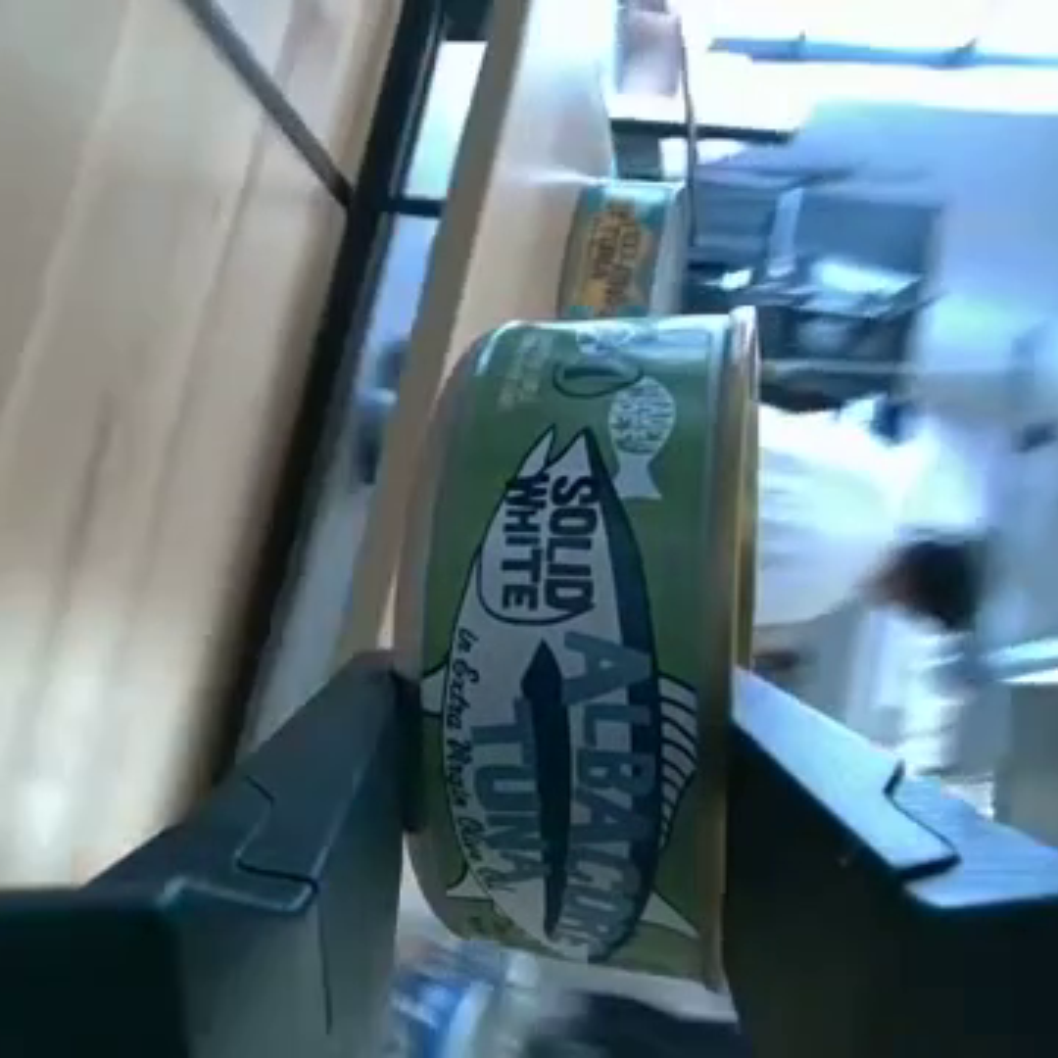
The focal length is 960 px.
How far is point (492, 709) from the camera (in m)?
0.086
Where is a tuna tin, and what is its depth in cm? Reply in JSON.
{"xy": [574, 612], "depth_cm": 8.5}
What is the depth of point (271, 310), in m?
0.448
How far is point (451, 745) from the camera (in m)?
0.088
